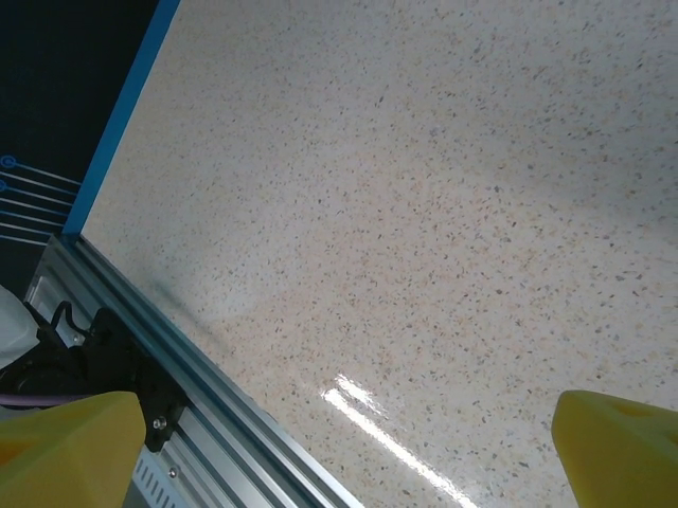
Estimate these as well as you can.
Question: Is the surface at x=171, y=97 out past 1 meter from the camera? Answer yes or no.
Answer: No

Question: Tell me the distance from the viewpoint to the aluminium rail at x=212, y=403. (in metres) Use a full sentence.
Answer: Measured from the camera, the aluminium rail at x=212, y=403 is 0.408 meters away.

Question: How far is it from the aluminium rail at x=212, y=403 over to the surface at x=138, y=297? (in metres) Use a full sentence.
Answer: Between the aluminium rail at x=212, y=403 and the surface at x=138, y=297, the distance is 0.180 meters.

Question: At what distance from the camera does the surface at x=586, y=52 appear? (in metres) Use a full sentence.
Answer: The surface at x=586, y=52 has a depth from the camera of 0.283 meters.

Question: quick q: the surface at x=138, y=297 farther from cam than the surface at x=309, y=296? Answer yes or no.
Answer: Yes

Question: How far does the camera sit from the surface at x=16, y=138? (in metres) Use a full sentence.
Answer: The depth of the surface at x=16, y=138 is 0.568 meters.

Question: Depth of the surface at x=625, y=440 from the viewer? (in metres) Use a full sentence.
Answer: Seen from the camera, the surface at x=625, y=440 lies at a depth of 0.071 meters.

